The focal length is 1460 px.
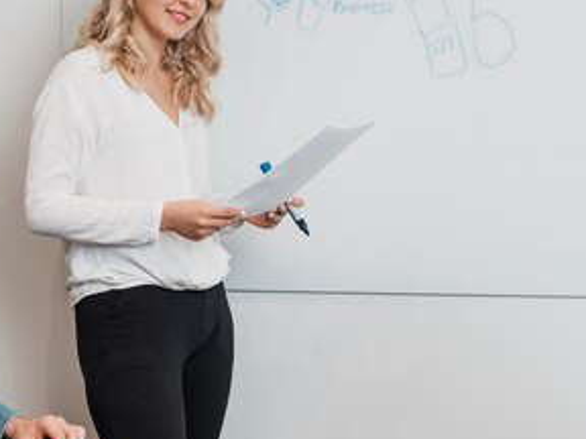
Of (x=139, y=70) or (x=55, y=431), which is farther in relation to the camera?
(x=139, y=70)

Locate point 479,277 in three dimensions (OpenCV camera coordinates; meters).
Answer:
(0.46, 0.14, 3.59)

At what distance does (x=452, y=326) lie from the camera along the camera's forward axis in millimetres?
3614

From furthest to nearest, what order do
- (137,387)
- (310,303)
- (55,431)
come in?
(310,303)
(137,387)
(55,431)

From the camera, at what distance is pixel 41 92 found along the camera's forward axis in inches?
139

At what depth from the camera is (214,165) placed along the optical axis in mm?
3739

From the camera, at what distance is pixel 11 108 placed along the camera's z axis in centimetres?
388

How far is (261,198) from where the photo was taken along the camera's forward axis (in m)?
3.09

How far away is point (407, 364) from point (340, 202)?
44cm

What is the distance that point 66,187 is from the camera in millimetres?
3182

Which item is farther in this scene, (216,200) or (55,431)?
(216,200)

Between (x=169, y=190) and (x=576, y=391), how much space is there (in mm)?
1108

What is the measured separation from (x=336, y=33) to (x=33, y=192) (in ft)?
2.99

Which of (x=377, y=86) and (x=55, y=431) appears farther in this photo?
(x=377, y=86)

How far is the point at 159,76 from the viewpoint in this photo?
3.41 m

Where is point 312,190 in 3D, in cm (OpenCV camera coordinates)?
(5, -7, 365)

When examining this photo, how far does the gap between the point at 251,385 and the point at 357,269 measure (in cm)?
42

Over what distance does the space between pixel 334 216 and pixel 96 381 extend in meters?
0.78

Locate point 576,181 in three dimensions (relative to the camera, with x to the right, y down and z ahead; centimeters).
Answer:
(68, -9, 352)

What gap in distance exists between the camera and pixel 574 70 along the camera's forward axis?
3.51m

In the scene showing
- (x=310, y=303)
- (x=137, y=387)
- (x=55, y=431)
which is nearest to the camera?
(x=55, y=431)

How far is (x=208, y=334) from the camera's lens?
332 cm

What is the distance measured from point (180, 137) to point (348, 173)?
50 centimetres
